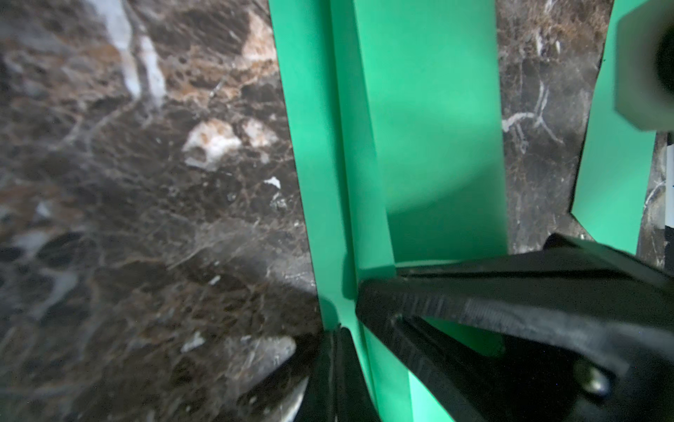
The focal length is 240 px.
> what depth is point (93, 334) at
I'd say 2.4 in.
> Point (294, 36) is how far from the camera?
Depth: 3.1 in.
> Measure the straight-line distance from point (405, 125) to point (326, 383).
Straight line: 3.6 in.
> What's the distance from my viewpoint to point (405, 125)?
3.9 in.
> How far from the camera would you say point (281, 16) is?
Around 3.0 in.
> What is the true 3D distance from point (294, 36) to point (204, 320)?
approx 3.6 in
